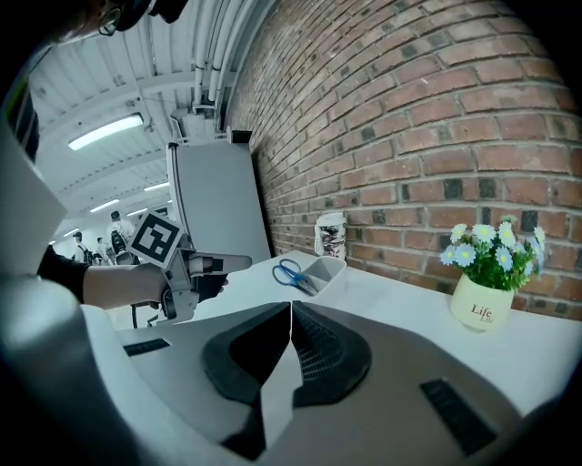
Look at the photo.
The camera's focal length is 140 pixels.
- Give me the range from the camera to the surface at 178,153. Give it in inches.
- That's 24.4 in.
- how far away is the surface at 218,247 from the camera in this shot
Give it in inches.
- 32.0 in or so.
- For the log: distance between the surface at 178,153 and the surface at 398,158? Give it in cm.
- I'd say 105.5 cm.
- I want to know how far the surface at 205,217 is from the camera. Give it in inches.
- Estimated at 29.8 in.
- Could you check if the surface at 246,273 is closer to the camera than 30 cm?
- nope
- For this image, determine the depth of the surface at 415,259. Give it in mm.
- Roughly 281 mm.
